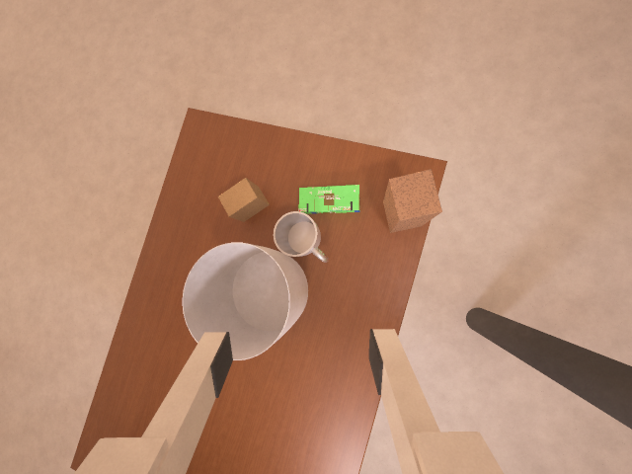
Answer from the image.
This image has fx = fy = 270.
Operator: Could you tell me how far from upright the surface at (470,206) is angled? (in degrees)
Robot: 90
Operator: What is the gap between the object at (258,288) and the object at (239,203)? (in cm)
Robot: 6
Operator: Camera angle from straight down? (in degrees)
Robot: 12
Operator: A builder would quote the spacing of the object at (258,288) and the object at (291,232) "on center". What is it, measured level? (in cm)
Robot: 12
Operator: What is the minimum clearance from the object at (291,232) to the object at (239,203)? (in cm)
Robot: 6
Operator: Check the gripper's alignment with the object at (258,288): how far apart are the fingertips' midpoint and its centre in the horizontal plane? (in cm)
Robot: 14
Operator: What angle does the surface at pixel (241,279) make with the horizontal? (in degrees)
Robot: 0
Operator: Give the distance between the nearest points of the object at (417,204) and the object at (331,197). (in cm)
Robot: 4
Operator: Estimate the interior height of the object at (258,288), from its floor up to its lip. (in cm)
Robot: 13
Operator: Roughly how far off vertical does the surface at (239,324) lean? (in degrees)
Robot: 5
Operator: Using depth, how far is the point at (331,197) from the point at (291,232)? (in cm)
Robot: 10
